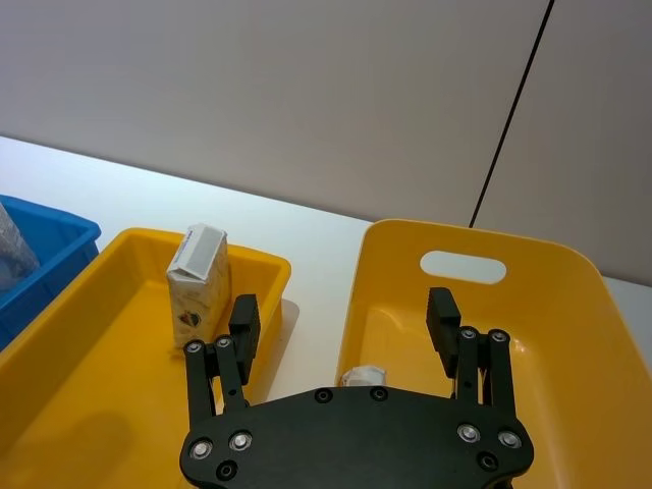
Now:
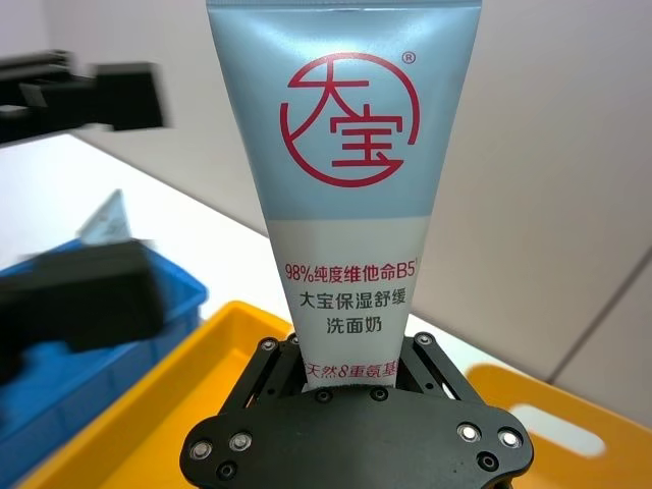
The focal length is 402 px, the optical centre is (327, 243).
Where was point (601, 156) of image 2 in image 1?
out of view
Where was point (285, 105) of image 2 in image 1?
out of view
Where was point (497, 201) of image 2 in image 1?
[373, 71]
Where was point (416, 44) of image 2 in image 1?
out of view
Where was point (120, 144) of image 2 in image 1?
out of view
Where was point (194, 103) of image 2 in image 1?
[39, 40]
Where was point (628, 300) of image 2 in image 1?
[508, 141]
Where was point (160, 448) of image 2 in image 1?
[83, 384]
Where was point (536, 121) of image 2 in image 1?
out of view
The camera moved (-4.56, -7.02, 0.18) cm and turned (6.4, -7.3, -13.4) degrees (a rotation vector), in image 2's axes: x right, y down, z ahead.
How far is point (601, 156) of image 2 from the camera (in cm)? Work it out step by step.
Same point in image 1: out of view, so can't triangulate
Depth ≈ 37.5 cm
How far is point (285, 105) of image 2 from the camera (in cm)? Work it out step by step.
Same point in image 1: out of view, so can't triangulate
Depth ≈ 8.5 cm
